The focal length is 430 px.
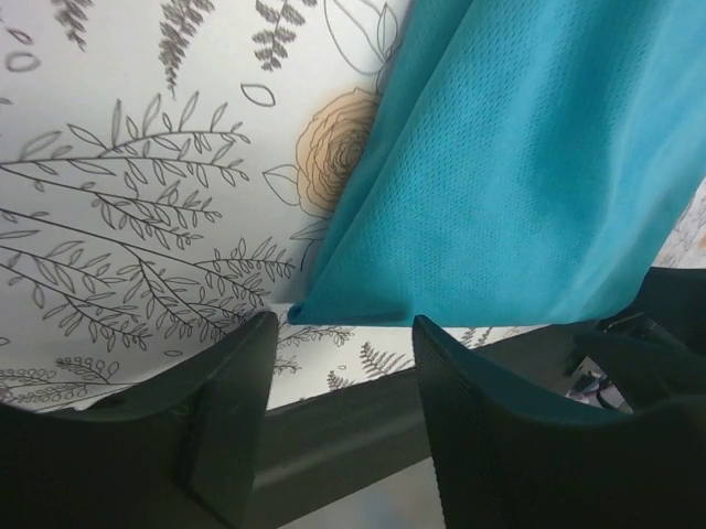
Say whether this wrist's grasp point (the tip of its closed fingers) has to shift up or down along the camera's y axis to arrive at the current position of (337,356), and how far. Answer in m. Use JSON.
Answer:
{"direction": "down", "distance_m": 0.020}

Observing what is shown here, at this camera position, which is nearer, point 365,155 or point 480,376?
point 480,376

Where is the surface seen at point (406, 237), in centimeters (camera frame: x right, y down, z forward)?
(1.8, -0.9, 12.8)

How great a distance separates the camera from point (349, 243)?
4.99 inches

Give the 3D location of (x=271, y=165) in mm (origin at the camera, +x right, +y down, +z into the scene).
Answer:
(-19, -28, 116)

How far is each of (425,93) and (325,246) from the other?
53mm

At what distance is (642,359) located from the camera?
223mm

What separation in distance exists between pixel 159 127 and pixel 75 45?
21mm

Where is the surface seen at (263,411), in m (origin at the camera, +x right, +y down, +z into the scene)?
(-0.023, 0.040, 0.121)

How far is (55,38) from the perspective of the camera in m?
0.08

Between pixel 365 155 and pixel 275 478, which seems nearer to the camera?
pixel 365 155

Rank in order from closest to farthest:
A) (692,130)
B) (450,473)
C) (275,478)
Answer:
(450,473)
(692,130)
(275,478)

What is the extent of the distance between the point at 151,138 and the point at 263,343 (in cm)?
6.0

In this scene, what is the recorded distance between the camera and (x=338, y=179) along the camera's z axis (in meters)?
0.13

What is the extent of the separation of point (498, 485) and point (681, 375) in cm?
21.0

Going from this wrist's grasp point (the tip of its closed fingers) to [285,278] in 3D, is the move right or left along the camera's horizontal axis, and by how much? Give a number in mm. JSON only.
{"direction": "left", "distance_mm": 18}

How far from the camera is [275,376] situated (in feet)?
0.57

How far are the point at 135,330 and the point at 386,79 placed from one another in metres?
0.10

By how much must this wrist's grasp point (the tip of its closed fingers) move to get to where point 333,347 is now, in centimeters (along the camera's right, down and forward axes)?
(-0.3, 1.5, 3.2)

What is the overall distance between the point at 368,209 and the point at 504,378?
5.8 centimetres

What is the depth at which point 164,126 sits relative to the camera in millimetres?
96

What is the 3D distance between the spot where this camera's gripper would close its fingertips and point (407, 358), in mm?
84

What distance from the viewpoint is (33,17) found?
7.5 centimetres

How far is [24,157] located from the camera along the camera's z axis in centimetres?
8.6

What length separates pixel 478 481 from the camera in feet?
0.23

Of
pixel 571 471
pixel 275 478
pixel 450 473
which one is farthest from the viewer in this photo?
pixel 275 478

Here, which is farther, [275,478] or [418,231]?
[275,478]
